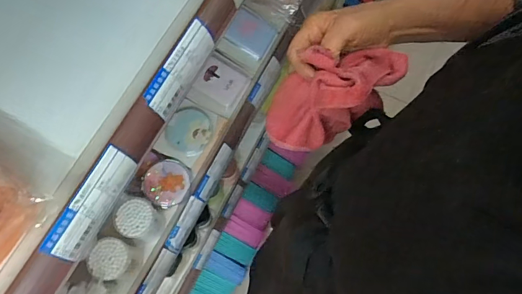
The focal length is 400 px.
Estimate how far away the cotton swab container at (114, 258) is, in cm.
52.9
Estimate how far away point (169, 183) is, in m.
0.592
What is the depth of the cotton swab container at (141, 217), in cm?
55.0
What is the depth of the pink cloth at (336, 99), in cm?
41.5
